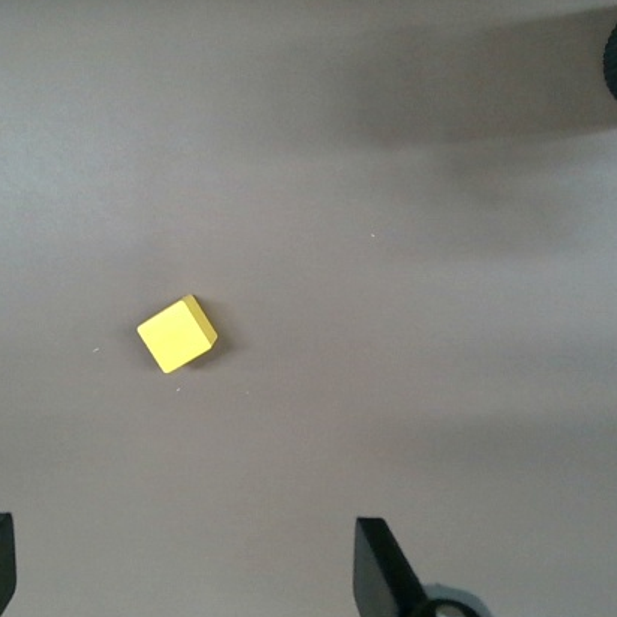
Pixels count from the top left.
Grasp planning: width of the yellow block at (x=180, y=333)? 57 millimeters.
